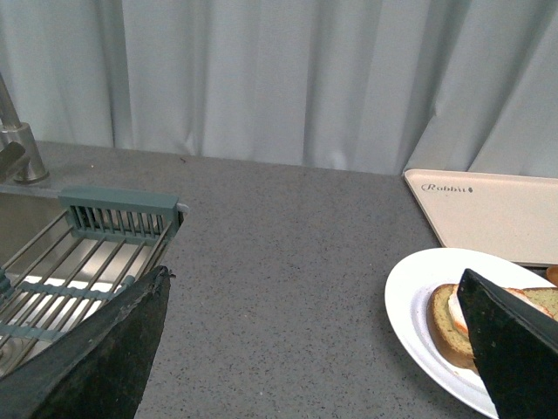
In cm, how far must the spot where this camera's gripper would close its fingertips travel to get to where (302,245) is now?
40.0

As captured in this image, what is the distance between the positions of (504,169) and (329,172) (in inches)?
14.01

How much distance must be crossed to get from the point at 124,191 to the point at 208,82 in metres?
0.25

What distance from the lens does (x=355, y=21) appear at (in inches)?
22.15

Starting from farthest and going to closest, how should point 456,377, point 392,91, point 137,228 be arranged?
point 392,91 → point 137,228 → point 456,377

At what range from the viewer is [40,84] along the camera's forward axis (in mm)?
654

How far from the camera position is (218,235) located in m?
0.51

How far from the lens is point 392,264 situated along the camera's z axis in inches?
18.81

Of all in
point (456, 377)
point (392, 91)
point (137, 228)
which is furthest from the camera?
point (392, 91)

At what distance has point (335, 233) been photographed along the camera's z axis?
1.745 ft

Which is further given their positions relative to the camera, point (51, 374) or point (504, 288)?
point (504, 288)

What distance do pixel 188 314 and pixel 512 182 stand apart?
697 millimetres

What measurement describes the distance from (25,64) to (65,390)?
78.0cm

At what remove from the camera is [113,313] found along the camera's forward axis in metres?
0.08

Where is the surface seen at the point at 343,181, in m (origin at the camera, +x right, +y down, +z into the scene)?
(0.127, -0.066, 0.688)

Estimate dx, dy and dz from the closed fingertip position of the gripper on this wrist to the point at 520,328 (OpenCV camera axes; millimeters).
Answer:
(42, 6, -27)

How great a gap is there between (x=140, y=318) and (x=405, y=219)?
0.56 meters

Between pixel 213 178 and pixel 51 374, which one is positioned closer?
pixel 51 374

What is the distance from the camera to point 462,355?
34.3cm

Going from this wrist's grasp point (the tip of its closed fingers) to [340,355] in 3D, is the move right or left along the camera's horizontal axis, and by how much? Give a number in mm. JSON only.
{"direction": "right", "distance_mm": 52}

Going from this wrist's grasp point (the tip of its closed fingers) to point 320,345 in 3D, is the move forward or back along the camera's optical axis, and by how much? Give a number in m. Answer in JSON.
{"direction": "forward", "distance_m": 0.258}

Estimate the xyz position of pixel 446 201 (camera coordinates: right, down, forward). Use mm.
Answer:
(313, -25, 645)

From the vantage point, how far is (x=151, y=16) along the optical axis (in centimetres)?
57.5

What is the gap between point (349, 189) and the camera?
2.155 feet

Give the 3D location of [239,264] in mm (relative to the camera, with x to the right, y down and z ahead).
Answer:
(-52, 65, 459)

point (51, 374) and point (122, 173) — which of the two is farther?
point (122, 173)

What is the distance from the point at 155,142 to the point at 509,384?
2.363ft
